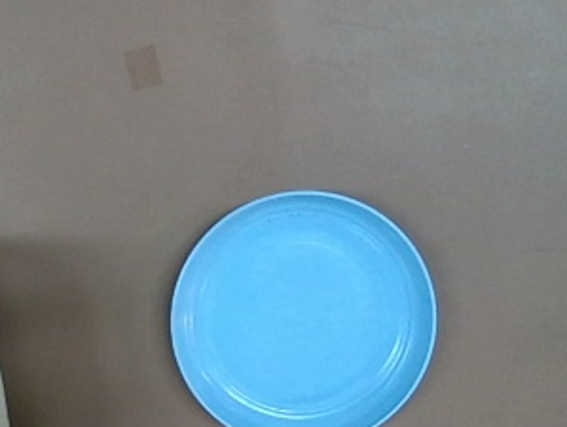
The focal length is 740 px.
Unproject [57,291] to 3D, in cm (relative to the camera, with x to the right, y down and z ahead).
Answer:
(-17.7, 6.1, 55.9)

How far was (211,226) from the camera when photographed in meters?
0.568

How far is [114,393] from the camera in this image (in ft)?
1.868

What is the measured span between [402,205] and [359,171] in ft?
0.140

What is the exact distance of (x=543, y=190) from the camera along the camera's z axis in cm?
59.3

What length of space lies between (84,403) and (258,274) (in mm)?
175

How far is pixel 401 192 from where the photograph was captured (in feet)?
1.908

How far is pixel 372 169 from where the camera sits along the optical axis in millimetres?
578

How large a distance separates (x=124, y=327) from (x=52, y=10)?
247mm

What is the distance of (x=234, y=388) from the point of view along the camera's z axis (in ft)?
1.866

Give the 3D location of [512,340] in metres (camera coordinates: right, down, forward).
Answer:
(0.178, 0.101, 0.599)

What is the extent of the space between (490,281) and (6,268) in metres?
0.377

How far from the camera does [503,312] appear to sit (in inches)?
23.49

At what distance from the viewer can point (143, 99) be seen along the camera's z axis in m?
0.556

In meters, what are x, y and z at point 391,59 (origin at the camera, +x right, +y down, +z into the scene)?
(0.078, -0.113, 0.573)

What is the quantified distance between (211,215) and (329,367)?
149mm

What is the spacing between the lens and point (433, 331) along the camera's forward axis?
57.1 cm

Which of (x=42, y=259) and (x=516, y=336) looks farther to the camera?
(x=516, y=336)

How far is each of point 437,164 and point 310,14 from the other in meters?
0.147
